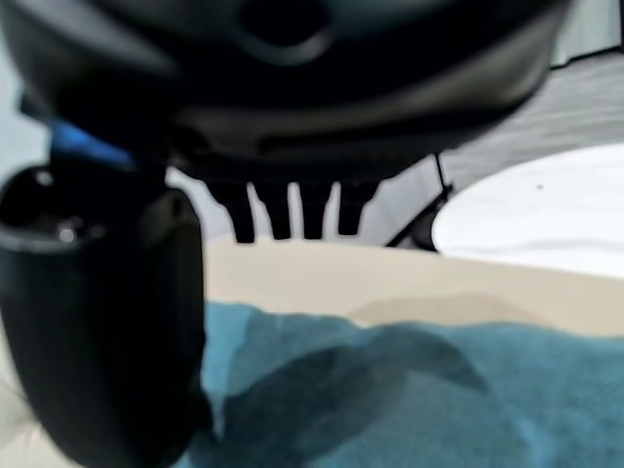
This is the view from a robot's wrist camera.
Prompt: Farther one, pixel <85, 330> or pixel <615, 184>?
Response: Pixel <615, 184>.

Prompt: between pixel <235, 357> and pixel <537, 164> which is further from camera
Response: Pixel <537, 164>.

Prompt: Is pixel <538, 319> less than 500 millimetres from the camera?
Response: Yes.

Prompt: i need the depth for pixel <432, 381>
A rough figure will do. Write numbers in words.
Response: One hundred fifteen millimetres.

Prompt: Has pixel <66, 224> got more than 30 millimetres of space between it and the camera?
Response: Yes.

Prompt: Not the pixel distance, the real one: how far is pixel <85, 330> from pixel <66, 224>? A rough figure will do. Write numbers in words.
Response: Twenty-four millimetres.

